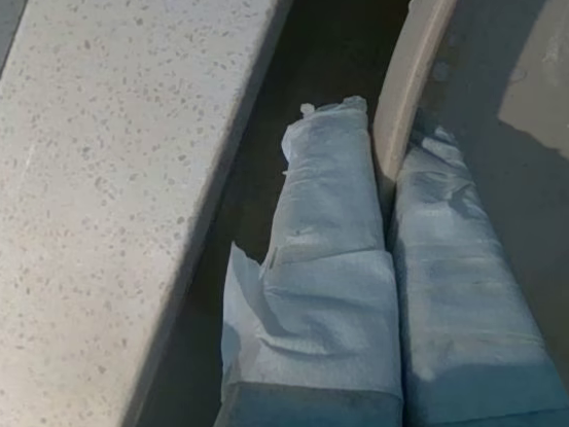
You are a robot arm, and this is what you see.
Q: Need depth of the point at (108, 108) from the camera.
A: Close to 335 mm.
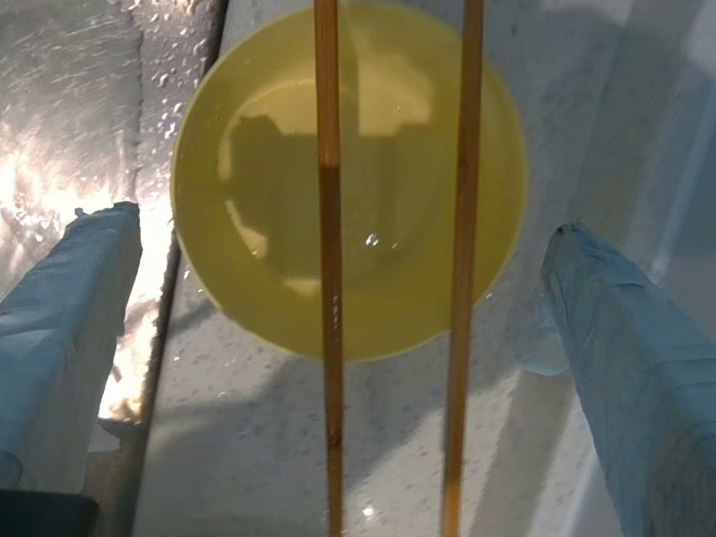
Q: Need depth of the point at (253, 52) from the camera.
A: Close to 202 mm.
